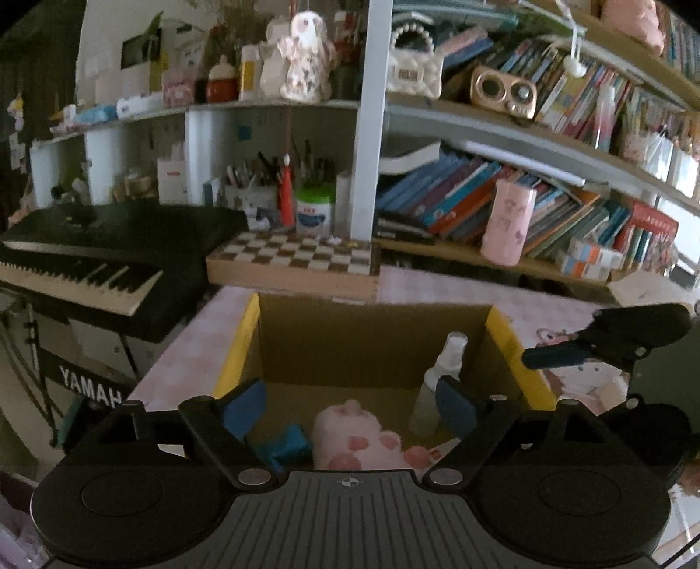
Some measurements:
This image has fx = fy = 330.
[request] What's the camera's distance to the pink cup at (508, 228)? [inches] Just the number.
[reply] 22.6
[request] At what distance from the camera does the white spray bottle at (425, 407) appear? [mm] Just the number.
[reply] 283
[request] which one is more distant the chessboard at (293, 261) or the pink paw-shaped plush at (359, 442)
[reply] chessboard
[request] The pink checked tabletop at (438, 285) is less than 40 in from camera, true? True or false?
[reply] true
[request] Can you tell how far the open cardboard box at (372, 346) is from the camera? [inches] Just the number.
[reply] 12.8
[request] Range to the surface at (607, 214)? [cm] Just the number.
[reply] 59.2
